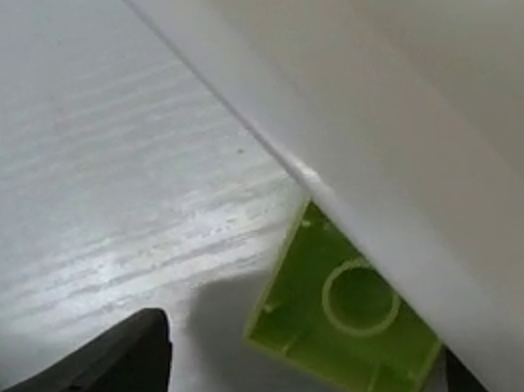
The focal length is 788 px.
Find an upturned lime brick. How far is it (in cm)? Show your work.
Pixel: (345, 313)
Opposite edges: (274, 269), (440, 352)
Span in pixels = √((440 - 274)² + (352 - 269)²) = 186 px
True span ≈ 3.4 cm
Distance from the camera = focal length × true span / span in pixels = 788 × 3.4 / 186 = 14.4 cm
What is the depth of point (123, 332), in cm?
12.9
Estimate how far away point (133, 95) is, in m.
0.156
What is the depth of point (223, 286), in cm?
15.6
